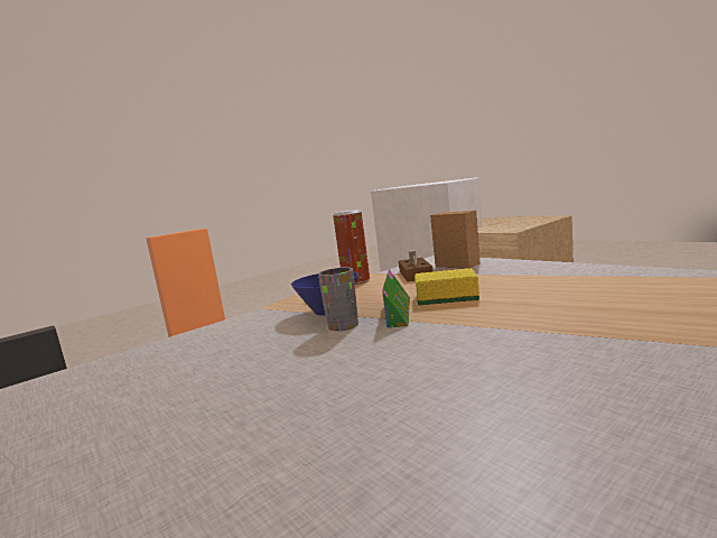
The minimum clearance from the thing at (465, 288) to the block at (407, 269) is 9 cm.
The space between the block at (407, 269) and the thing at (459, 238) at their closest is 2 cm.
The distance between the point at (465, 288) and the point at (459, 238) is 22 cm.
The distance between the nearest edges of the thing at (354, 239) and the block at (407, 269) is 6 cm.
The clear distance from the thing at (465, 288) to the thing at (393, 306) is 1 cm.
